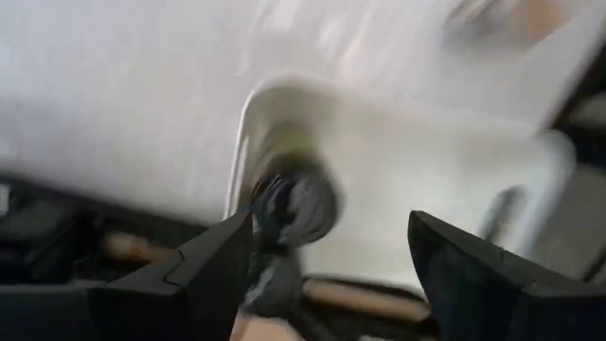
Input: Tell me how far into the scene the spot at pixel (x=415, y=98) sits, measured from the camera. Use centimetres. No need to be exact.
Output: 25 centimetres from the camera.
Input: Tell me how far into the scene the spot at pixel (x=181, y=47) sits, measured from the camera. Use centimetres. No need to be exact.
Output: 22 centimetres from the camera.
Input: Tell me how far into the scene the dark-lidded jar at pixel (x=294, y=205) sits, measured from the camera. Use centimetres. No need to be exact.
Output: 20 centimetres from the camera.
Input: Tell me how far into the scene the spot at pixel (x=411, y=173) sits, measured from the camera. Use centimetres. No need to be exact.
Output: 27 centimetres from the camera.
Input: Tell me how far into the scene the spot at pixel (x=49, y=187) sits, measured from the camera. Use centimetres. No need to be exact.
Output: 24 centimetres from the camera.
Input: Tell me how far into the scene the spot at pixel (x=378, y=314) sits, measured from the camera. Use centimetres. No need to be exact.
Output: 31 centimetres from the camera.
